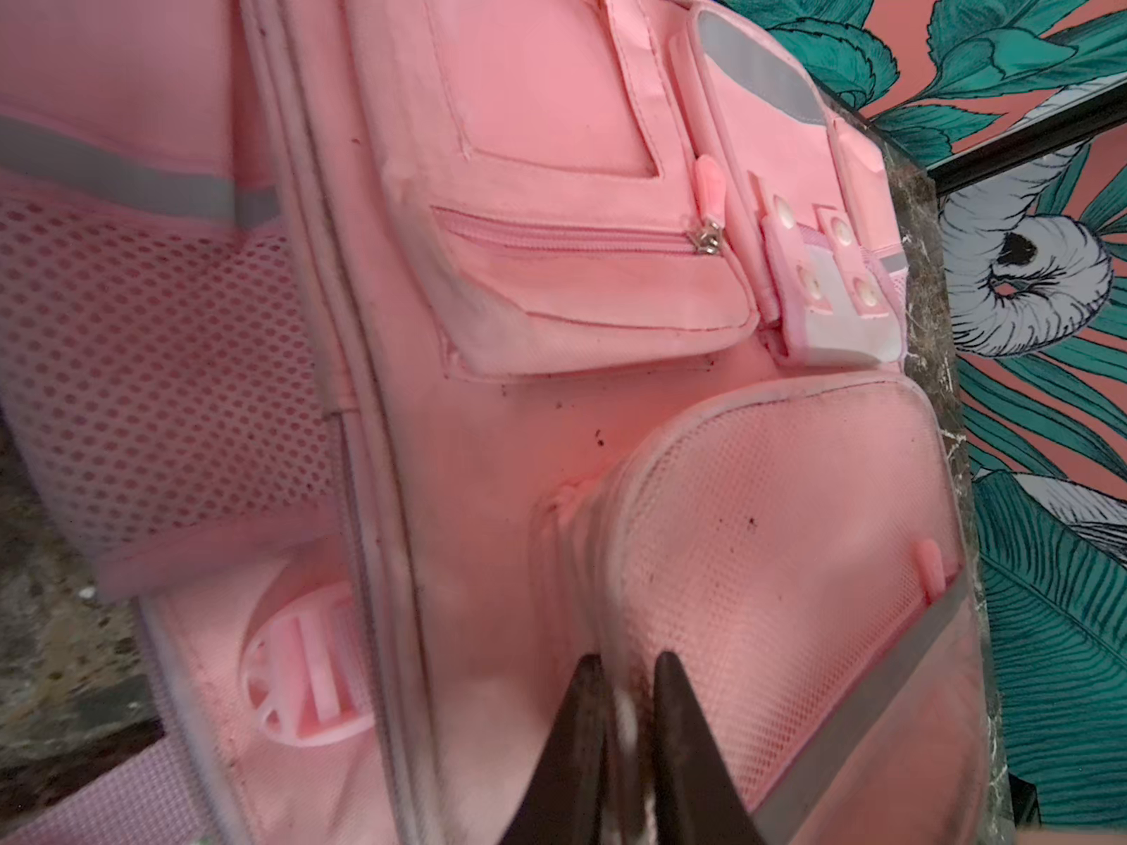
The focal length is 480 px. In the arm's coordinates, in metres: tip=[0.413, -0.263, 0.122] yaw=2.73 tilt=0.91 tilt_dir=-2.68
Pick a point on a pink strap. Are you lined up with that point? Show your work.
Pink strap: at (134, 808)
Going straight down, the gripper lands at: (622, 682)
Gap right in the image ≈ -0.072 m
Gap up in the image ≈ -0.038 m
Image right, in the arm's axes = (cos(yaw), sin(yaw)) = (cos(2.73), sin(2.73)) = (-0.916, 0.400)
Image up, in the arm's axes = (-sin(yaw), cos(yaw)) = (-0.400, -0.916)
Move = gap right × image right + gap up × image up = -0.072 × (-0.916, 0.400) + (-0.038) × (-0.400, -0.916) = (0.081, 0.006) m
Target = tip + move = (0.413, -0.263) + (0.081, 0.006) = (0.494, -0.257) m
Distance to move = √(0.081² + 0.006²) = 0.081 m
Lined up (within 0.02 m)? 0.081 ≥ 0.02, so no
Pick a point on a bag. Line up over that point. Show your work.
Bag: at (487, 417)
Going straight down, the gripper lands at: (622, 682)
Gap right in the image ≈ -0.022 m
Gap up in the image ≈ 0.049 m
Image right, in the arm's axes = (cos(yaw), sin(yaw)) = (cos(2.73), sin(2.73)) = (-0.916, 0.400)
Image up, in the arm's axes = (-sin(yaw), cos(yaw)) = (-0.400, -0.916)
Move = gap right × image right + gap up × image up = -0.022 × (-0.916, 0.400) + 0.049 × (-0.400, -0.916) = (0.001, -0.054) m
Target = tip + move = (0.413, -0.263) + (0.001, -0.054) = (0.414, -0.317) m
Distance to move = √(0.001² + (-0.054)²) = 0.054 m
Lined up before the move (within 0.02 m)? 0.054 ≥ 0.02, so no
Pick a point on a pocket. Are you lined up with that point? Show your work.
Pocket: at (534, 151)
Going straight down, the gripper lands at: (622, 682)
Gap right in the image ≈ -0.009 m
Gap up in the image ≈ 0.120 m
Image right, in the arm's axes = (cos(yaw), sin(yaw)) = (cos(2.73), sin(2.73)) = (-0.916, 0.400)
Image up, in the arm's axes = (-sin(yaw), cos(yaw)) = (-0.400, -0.916)
Move = gap right × image right + gap up × image up = -0.009 × (-0.916, 0.400) + 0.120 × (-0.400, -0.916) = (-0.040, -0.114) m
Target = tip + move = (0.413, -0.263) + (-0.040, -0.114) = (0.373, -0.377) m
Distance to move = √((-0.040)² + (-0.114)²) = 0.121 m
Lined up (within 0.02 m)? 0.121 ≥ 0.02, so no
